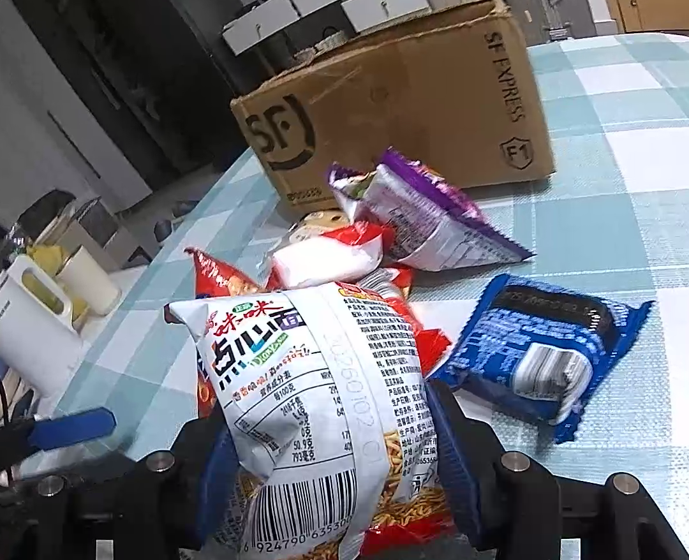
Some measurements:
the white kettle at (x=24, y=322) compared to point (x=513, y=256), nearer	Point (x=513, y=256).
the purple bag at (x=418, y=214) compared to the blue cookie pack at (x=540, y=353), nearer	The blue cookie pack.
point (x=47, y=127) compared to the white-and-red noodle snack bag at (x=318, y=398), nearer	The white-and-red noodle snack bag at (x=318, y=398).
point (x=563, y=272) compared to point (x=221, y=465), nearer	Point (x=221, y=465).
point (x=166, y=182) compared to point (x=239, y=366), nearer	Point (x=239, y=366).
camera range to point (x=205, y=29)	66.2 inches.
